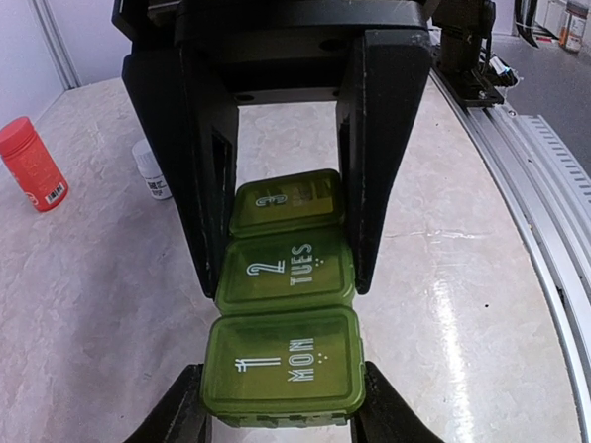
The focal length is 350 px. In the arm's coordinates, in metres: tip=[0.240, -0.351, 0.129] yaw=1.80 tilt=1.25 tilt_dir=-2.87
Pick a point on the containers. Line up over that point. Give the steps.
Containers: at (284, 359)
Spot straight below the gripper: (279, 378)
Error right in the picture ≈ 0.004 m
Error up in the picture ≈ -0.002 m
Picture right, in the arm's axes = (cos(yaw), sin(yaw)) = (cos(1.80), sin(1.80)) = (-0.227, 0.974)
Picture up, in the arm's axes = (-sin(yaw), cos(yaw)) = (-0.974, -0.227)
Move = error right × picture right + error up × picture up = 0.004 × (-0.227, 0.974) + (-0.002) × (-0.974, -0.227) = (0.001, 0.004) m
Goal = tip + move = (0.240, -0.351) + (0.001, 0.004) = (0.241, -0.347) m
Distance to move = √(0.001² + 0.004²) = 0.004 m
Already lined up (within 0.02 m)? 0.004 < 0.02, so yes
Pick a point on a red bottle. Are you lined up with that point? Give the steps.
Red bottle: at (28, 163)
Spot straight below the gripper: (279, 378)
Error right in the picture ≈ -0.280 m
Error up in the picture ≈ 0.233 m
Picture right, in the arm's axes = (cos(yaw), sin(yaw)) = (cos(1.80), sin(1.80)) = (-0.227, 0.974)
Picture up, in the arm's axes = (-sin(yaw), cos(yaw)) = (-0.974, -0.227)
Move = error right × picture right + error up × picture up = -0.280 × (-0.227, 0.974) + 0.233 × (-0.974, -0.227) = (-0.163, -0.326) m
Goal = tip + move = (0.240, -0.351) + (-0.163, -0.326) = (0.077, -0.677) m
Distance to move = √((-0.163)² + (-0.326)²) = 0.364 m
Lined up (within 0.02 m)? 0.364 ≥ 0.02, so no
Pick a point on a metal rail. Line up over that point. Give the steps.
Metal rail: at (541, 225)
Spot straight below the gripper: (279, 378)
Error right in the picture ≈ 0.224 m
Error up in the picture ≈ 0.132 m
Picture right, in the arm's axes = (cos(yaw), sin(yaw)) = (cos(1.80), sin(1.80)) = (-0.227, 0.974)
Picture up, in the arm's axes = (-sin(yaw), cos(yaw)) = (-0.974, -0.227)
Move = error right × picture right + error up × picture up = 0.224 × (-0.227, 0.974) + 0.132 × (-0.974, -0.227) = (-0.179, 0.188) m
Goal = tip + move = (0.240, -0.351) + (-0.179, 0.188) = (0.061, -0.163) m
Distance to move = √((-0.179)² + 0.188²) = 0.260 m
Already lined up (within 0.02 m)? 0.260 ≥ 0.02, so no
